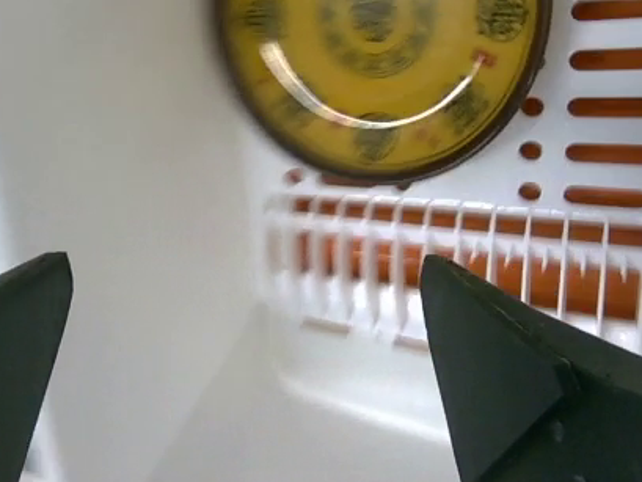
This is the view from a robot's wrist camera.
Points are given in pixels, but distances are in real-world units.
Question: How far is point column 179, row 126 located from point column 443, row 451? Tell me briefly.
Answer: About 21.3 centimeters, straight-line.

Question: Is point column 3, row 465 nearer the camera than point column 179, row 126, or is it the reverse? Tell me briefly.
Answer: The closer one is point column 3, row 465.

Question: Let me check the distance from point column 157, row 371 to point column 46, row 101. Tell me briefly.
Answer: Roughly 14.0 centimeters in a straight line.

Question: What distance separates point column 157, row 371 from the camera? Tell me briefly.
Answer: It's 29.7 centimeters away.

Question: Point column 443, row 451: less than 20 centimeters from camera? True or false?
Answer: False.

Question: Out of point column 350, row 230 and point column 46, row 101, which one is the farther away? Tell me briefly.
Answer: Point column 350, row 230 sits farther back.

Question: Based on this photo, what's the distance between point column 2, row 237 and point column 3, row 465? Tell me briefly.
Answer: About 12.9 centimeters.

Question: Under 10 centimeters from the camera, point column 2, row 237? True or false?
Answer: False.

